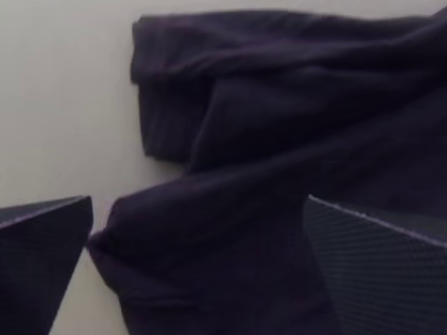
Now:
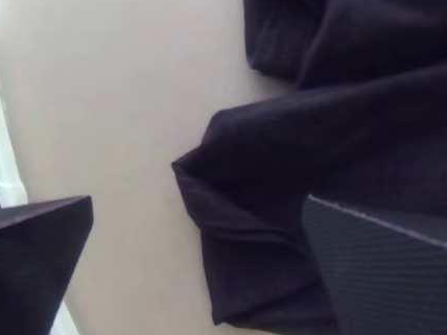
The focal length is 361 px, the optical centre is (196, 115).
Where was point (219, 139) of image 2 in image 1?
[122, 222]
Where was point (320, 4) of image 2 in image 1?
[207, 91]
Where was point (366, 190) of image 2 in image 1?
[258, 257]
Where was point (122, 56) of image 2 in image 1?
[33, 138]
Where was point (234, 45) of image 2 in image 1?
[131, 128]
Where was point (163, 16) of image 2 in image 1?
[66, 99]
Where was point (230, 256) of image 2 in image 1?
[146, 316]
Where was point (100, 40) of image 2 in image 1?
[12, 121]
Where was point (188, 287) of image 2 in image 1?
out of view
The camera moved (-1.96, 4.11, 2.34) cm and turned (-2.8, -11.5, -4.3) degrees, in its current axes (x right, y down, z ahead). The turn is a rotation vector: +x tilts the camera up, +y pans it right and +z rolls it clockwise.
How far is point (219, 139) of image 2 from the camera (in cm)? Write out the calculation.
Match in image 1: (122, 222)
Lens distortion: too large to triangulate
Estimated depth ~ 19.9 cm
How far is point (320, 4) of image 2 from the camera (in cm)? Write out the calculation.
Match in image 1: (207, 91)
Lens distortion: too large to triangulate
Estimated depth ~ 19.0 cm
